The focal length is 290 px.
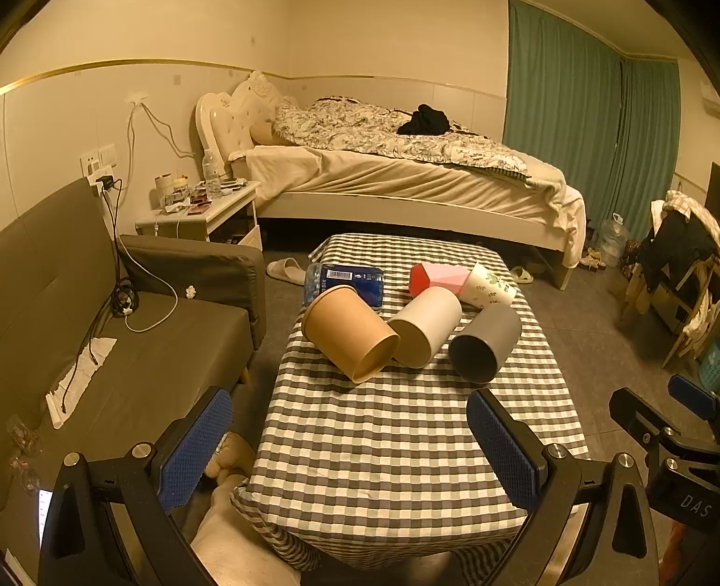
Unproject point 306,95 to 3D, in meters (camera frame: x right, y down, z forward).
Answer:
(-0.492, -1.918, 2.281)

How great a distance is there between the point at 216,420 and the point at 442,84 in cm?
295.8

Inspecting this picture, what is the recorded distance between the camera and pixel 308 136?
1408 millimetres

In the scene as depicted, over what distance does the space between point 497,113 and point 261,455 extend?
121.06 inches

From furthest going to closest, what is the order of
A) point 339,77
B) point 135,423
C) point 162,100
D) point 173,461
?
point 339,77 > point 162,100 > point 135,423 > point 173,461

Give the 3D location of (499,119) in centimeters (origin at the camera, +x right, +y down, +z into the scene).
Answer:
(136.9, -170.3, 220.0)

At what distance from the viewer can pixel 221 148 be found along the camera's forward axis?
1.26m

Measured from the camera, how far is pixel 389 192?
4.336 feet

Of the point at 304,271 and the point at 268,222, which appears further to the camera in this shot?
the point at 268,222

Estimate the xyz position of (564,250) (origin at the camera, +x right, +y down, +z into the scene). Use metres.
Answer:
(1.168, -0.257, 1.325)

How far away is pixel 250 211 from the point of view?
1.29 m

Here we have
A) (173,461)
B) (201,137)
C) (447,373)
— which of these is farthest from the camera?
(201,137)

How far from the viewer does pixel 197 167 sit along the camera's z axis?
1246 millimetres

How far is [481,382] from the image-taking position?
320 mm

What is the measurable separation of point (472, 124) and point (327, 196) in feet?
6.39

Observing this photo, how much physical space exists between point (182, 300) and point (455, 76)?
2813 millimetres

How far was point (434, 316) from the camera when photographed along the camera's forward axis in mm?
336

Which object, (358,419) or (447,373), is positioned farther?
(447,373)

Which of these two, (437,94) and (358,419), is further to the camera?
(437,94)

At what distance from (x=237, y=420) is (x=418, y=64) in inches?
116.34

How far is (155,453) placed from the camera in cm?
5.7

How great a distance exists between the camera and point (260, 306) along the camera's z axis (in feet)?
2.66

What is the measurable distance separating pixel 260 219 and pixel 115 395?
4.310 ft
